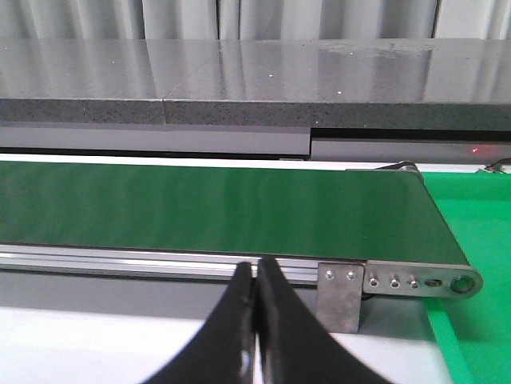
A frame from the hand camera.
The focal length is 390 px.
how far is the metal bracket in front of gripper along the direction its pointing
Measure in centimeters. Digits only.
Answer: 14.5
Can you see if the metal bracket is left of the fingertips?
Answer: No
